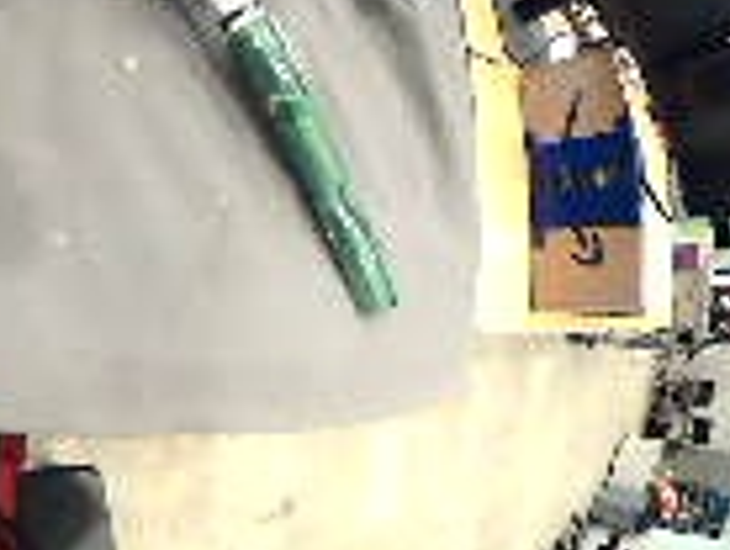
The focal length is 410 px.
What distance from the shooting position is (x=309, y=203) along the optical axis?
0.288 meters

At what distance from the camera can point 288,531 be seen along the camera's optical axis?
1.201 meters

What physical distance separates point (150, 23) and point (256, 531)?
1.324 metres

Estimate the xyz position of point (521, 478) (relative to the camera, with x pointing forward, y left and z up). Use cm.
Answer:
(234.6, -99.3, -116.2)

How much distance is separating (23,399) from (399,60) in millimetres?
387

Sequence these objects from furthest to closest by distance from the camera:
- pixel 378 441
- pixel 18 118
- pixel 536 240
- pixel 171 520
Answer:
1. pixel 378 441
2. pixel 171 520
3. pixel 536 240
4. pixel 18 118

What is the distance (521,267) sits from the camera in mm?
601

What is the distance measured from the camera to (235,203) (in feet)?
0.811

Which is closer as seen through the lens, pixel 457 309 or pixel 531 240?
pixel 457 309

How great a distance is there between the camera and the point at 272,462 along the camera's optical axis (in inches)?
44.93

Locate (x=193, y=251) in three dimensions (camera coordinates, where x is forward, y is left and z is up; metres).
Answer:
(0.226, 0.099, 0.014)

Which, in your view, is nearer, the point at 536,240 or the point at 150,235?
the point at 150,235

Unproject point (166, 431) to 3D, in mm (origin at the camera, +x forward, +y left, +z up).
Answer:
(215, 111, -97)

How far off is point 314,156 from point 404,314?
162mm

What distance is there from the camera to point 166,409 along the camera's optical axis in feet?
0.705

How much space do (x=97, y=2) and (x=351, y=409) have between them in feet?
1.113

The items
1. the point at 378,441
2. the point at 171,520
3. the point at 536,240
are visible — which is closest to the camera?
the point at 536,240

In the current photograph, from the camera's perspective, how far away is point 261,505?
44.16 inches

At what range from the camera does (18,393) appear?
0.151 meters

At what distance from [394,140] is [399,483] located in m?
1.526

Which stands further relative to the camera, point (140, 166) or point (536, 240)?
point (536, 240)

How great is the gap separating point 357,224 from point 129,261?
0.155 metres

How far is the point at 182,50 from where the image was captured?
220mm
